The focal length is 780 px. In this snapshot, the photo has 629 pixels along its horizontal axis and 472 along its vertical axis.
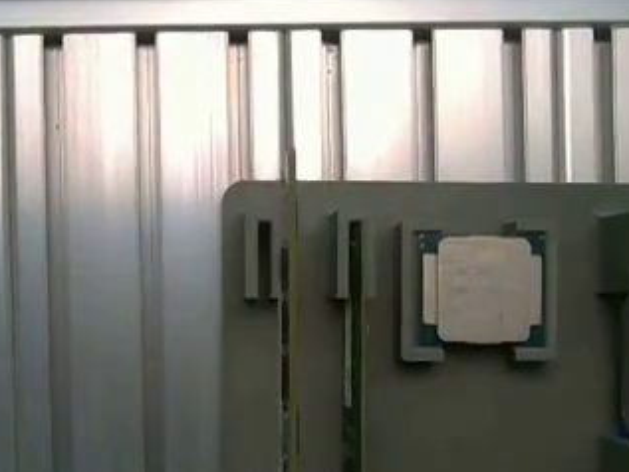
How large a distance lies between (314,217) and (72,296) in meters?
0.108

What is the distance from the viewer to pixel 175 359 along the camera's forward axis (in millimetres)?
326

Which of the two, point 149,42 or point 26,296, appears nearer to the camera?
point 26,296

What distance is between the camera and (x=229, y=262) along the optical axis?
0.329m

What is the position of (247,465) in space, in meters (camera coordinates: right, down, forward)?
(-0.028, 0.096, 0.321)

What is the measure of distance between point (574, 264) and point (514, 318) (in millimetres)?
40

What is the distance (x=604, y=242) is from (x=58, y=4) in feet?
0.832

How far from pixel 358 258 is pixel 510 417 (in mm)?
99

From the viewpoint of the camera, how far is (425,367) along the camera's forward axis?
332mm

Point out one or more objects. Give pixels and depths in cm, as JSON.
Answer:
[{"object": "held ram", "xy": [294, 334], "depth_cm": 32.2}, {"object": "square silver processor", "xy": [485, 294], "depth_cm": 32.4}]

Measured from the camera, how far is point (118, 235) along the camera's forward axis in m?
0.330

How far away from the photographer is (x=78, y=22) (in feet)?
1.099

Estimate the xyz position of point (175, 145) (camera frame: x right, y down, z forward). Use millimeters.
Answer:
(-60, -38, 336)

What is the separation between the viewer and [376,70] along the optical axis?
0.349 meters

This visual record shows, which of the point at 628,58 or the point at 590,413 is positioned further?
the point at 628,58

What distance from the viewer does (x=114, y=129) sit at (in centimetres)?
33.4

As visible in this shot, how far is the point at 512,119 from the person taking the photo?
14.01 inches

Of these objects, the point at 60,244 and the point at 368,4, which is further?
the point at 368,4
